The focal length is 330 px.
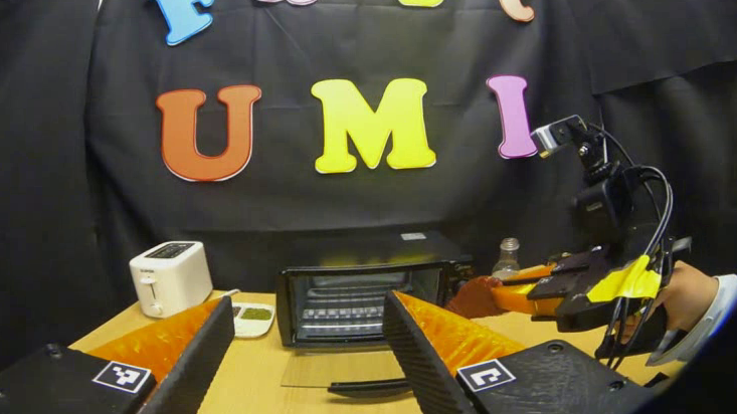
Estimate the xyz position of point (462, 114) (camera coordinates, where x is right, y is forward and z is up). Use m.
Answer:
(0.281, 0.873, 0.294)

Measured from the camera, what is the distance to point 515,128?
2.869 feet

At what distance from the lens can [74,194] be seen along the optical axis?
56.2 cm

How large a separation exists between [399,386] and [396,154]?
0.651m

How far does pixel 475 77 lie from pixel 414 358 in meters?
0.950

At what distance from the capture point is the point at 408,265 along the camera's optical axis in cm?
49.6

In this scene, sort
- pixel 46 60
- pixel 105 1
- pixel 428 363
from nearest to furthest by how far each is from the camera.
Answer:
pixel 428 363
pixel 46 60
pixel 105 1

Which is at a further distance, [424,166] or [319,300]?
[424,166]

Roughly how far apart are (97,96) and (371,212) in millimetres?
853

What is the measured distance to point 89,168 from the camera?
624 mm

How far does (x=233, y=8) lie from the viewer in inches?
28.50

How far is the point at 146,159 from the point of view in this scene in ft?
2.281

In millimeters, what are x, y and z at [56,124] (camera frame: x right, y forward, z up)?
(-743, 474, 195)

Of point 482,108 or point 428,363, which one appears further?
point 482,108

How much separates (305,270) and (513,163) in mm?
711

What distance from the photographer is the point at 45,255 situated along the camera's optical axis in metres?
0.470

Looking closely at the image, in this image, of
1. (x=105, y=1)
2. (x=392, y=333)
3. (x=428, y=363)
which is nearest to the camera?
(x=428, y=363)

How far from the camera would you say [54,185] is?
0.494m

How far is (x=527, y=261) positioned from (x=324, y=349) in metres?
0.696

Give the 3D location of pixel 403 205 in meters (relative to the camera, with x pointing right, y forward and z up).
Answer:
(0.096, 0.872, 0.003)

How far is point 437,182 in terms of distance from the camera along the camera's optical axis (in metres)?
0.873

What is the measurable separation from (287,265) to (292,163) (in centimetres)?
40.1

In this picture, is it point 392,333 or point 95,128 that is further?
point 95,128
